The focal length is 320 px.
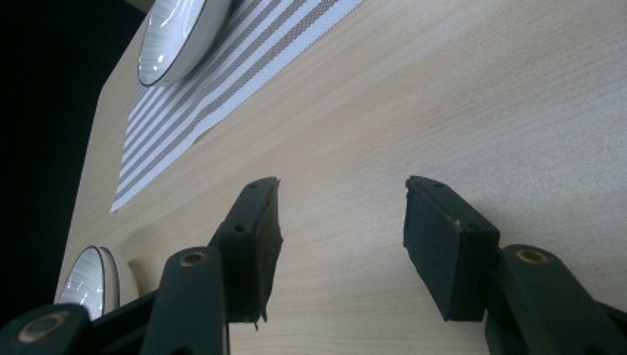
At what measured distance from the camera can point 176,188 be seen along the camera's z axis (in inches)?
11.28

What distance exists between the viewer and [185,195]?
271mm

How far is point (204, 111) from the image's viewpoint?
10.97 inches

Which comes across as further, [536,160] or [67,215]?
[67,215]

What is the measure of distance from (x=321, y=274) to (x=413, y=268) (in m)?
0.046

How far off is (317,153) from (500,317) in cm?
12.0

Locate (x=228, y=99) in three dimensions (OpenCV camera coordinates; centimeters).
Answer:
(-6.7, -6.1, 25.4)

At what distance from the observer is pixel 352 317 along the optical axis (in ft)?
0.440

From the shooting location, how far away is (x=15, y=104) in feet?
3.840

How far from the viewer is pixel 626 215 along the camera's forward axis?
84mm

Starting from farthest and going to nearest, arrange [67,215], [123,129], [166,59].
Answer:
[67,215] > [123,129] > [166,59]

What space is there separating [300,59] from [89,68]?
59.19 inches

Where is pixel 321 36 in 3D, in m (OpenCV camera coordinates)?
(0.005, -0.083, 0.189)

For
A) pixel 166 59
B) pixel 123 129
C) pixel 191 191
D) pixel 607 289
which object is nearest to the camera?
pixel 607 289

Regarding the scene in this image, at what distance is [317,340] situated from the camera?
14.4 cm

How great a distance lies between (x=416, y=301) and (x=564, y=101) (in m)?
0.082

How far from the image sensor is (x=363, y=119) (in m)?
0.153

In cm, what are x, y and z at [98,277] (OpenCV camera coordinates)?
(-21.2, 9.9, 31.5)

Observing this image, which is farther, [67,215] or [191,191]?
[67,215]

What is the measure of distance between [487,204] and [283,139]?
4.69 inches

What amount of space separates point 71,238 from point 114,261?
1.281 feet

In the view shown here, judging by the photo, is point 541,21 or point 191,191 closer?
point 541,21

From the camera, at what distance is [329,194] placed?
15.8cm
